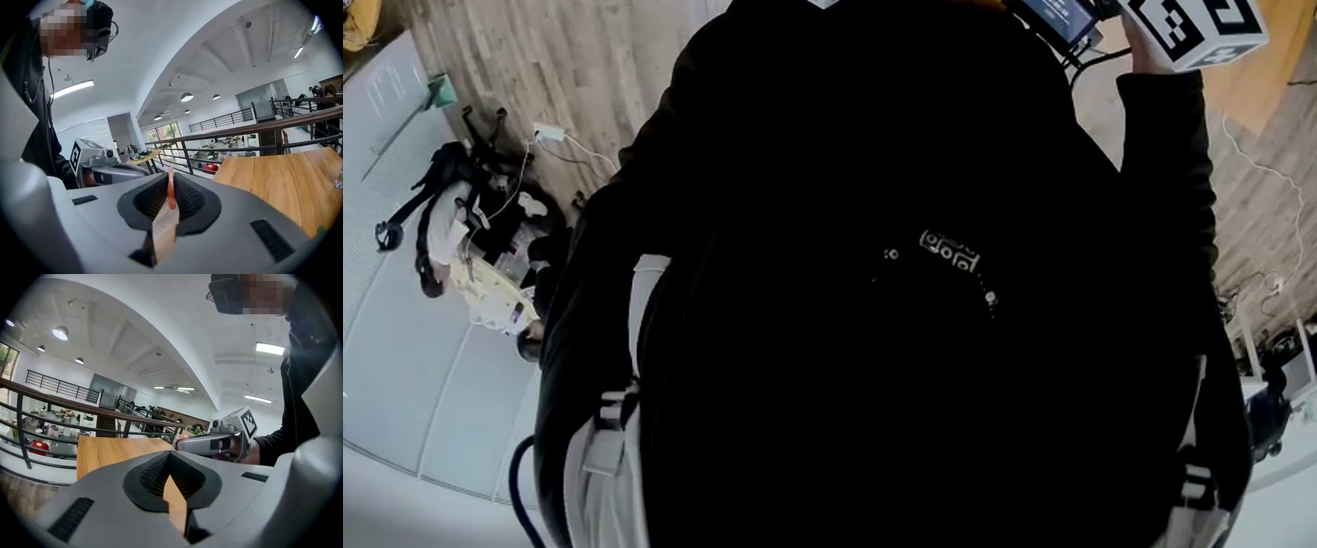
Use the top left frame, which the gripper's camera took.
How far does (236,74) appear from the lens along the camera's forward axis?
3.223 meters

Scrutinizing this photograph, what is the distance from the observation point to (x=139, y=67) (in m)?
1.772

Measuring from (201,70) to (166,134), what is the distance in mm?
5171

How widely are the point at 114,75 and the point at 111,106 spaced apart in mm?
1084

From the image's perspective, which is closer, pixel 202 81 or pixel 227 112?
pixel 202 81

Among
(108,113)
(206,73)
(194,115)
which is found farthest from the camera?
(194,115)

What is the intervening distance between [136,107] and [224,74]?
16.394 ft

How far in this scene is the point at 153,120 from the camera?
5.668 metres

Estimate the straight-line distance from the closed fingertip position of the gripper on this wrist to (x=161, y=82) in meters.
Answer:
1.704

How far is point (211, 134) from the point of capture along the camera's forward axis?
2.966 feet

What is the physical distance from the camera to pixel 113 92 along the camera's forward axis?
8.129 feet

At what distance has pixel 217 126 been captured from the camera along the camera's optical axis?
551.3 centimetres

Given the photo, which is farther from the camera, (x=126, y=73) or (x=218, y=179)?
(x=126, y=73)

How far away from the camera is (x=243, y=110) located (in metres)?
3.993

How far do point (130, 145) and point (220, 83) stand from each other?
6.034m

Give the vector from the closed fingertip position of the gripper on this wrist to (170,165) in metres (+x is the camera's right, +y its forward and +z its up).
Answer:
(-0.027, 2.145, -0.793)

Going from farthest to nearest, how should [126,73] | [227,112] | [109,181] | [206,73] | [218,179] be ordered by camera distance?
[227,112] > [206,73] > [126,73] > [218,179] > [109,181]

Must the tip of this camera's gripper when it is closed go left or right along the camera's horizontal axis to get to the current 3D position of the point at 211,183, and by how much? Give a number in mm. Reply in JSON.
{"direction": "right", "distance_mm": 49}

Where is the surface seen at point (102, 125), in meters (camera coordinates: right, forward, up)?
(-2.353, 2.281, 0.353)

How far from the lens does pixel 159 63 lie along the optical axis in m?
1.111

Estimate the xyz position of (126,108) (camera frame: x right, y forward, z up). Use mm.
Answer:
(-1667, 2730, 1008)

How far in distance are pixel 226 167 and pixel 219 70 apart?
16.224 ft

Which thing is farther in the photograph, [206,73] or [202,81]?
[202,81]

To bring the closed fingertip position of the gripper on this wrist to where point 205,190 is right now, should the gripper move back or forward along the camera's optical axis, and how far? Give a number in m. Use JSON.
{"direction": "back", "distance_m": 0.043}

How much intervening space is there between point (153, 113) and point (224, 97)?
5.087 m

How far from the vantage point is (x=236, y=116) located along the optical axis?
4374 millimetres

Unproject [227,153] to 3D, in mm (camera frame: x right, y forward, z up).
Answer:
(4027, 5074, -1262)
